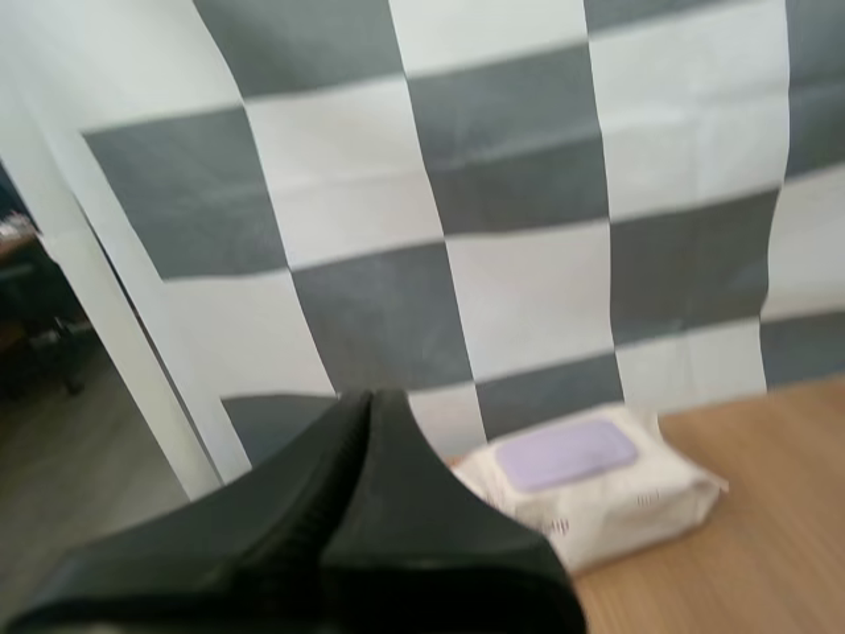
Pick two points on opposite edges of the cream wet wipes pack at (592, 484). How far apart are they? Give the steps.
True size ≈ 12.3 cm
Edges: (568, 416), (617, 555)
Size in the image = √((617 − 568)² + (555 − 416)²) = 147 px
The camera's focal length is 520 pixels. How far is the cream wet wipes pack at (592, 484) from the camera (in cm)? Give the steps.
Depth = focal length × true size ÷ size in the image = 520 × 12.3 ÷ 147 = 43.5 cm
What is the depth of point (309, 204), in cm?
46.9
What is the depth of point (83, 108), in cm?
43.4
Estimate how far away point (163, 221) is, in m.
0.474
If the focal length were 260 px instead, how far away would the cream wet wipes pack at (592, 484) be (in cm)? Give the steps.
Depth = focal length × true size ÷ size in the image = 260 × 12.3 ÷ 147 = 21.8 cm
